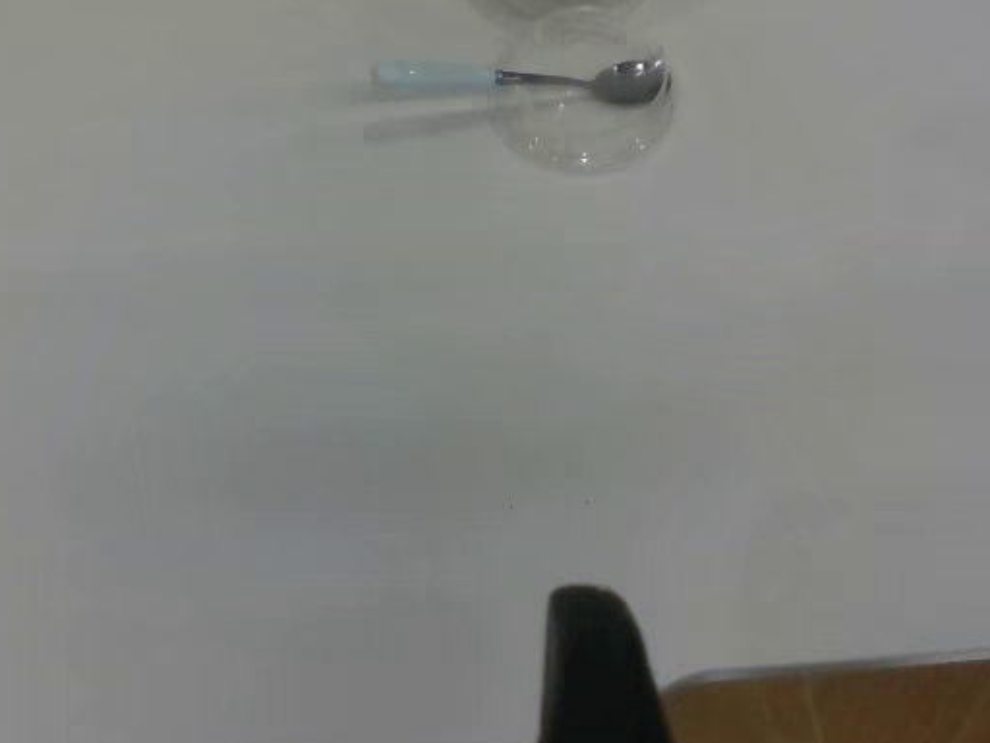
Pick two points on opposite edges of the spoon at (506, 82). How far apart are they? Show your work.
Physical size: about 13.8 cm
Opposite edges: (376, 83), (664, 81)
Size in the image = sqrt((664 - 376)^2 + (83 - 81)^2) = 288 px
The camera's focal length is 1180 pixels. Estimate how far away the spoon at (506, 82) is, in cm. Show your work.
Depth = focal length * physical size / size in the image = 1180 * 13.8 / 288 = 56.5 cm
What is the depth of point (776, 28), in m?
0.58
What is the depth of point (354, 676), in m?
0.46
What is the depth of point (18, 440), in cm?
50.5
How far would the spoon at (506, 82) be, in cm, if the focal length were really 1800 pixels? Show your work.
Depth = focal length * physical size / size in the image = 1800 * 13.8 / 288 = 86.2 cm
